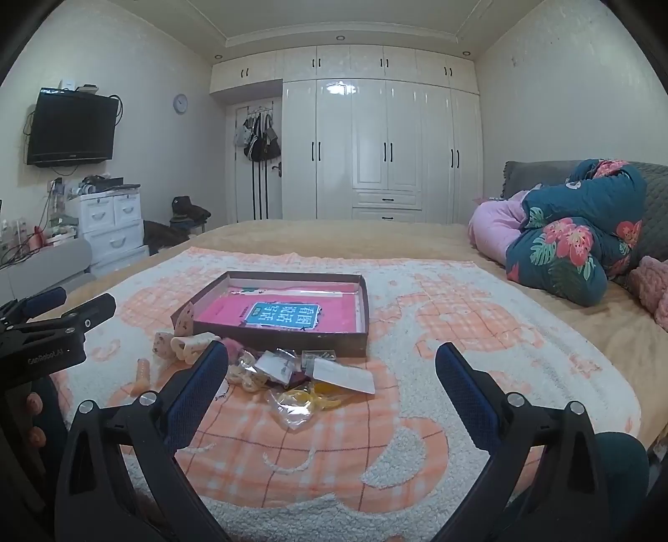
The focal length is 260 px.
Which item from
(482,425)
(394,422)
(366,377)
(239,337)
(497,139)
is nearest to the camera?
(482,425)

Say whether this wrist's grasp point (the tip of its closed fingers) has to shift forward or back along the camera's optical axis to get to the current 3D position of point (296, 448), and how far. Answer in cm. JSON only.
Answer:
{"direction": "forward", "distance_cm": 5.5}

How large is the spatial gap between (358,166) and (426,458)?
280.9cm

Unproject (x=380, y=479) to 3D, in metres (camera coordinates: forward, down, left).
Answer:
(0.152, 0.164, -0.039)

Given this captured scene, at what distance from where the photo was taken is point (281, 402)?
0.23 meters

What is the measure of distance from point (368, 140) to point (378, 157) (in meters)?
0.22

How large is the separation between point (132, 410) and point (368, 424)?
21.3 centimetres

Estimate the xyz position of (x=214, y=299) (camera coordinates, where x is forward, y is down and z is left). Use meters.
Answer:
(0.483, 0.052, 0.237)

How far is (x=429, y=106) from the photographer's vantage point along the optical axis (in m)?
2.32

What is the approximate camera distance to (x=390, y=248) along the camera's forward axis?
0.95m

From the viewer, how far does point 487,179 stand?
2432mm

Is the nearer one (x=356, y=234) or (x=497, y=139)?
(x=356, y=234)

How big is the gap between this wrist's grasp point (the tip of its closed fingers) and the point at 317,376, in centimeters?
13.5

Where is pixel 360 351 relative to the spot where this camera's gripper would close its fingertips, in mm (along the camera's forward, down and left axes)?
(199, 66, -37)

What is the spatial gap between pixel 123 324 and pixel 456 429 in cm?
53.7

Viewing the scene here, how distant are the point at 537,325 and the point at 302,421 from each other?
0.43 meters

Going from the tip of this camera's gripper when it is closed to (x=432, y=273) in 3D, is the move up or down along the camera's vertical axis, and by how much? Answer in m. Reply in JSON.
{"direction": "up", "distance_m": 0.038}

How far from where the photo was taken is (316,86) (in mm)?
2352

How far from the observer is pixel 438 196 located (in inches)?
103.88

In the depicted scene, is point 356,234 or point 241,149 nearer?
point 356,234

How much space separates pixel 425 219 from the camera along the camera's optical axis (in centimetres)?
273.0

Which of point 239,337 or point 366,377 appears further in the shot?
point 239,337

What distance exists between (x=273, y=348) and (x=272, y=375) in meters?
0.09

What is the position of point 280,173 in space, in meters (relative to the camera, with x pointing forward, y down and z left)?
(3.165, -1.324, 0.676)

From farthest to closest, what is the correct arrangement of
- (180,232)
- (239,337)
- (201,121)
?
1. (201,121)
2. (180,232)
3. (239,337)

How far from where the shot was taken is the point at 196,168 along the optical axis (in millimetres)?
2519

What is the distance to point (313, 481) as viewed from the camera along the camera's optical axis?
0.499ft
